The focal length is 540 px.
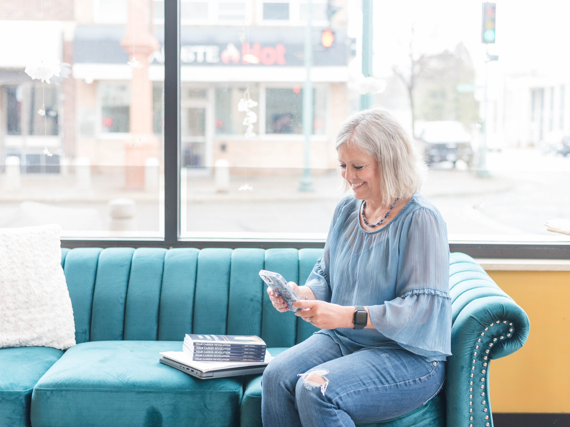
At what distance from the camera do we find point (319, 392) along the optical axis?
1.67 metres

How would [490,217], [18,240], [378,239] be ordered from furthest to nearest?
[490,217], [18,240], [378,239]

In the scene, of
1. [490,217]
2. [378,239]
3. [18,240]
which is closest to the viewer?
[378,239]

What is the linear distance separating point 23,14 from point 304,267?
2.02 meters

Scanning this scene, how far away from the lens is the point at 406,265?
1.78 metres

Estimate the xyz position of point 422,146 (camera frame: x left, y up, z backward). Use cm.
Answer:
(-75, 37, -294)

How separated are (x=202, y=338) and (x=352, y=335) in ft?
1.95

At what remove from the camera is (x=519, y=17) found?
2828mm

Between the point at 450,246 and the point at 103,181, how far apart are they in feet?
6.33

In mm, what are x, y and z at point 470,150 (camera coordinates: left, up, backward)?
(-1002, 341, -2911)

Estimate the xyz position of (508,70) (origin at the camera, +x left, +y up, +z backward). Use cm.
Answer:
(-119, 76, -287)

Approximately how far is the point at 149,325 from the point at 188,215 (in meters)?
0.70

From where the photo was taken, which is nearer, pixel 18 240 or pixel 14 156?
pixel 18 240

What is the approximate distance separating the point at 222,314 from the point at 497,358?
1224 mm

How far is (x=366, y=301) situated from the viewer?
6.06 feet

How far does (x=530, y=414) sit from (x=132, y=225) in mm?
2298

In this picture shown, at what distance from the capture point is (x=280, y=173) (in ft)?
9.90

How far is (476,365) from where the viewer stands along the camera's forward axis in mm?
1857

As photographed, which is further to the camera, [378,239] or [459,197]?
[459,197]

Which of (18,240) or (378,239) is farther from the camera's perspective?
(18,240)

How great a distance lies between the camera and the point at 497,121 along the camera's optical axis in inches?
114

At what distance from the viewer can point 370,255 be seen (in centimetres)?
187

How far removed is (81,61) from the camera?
295cm
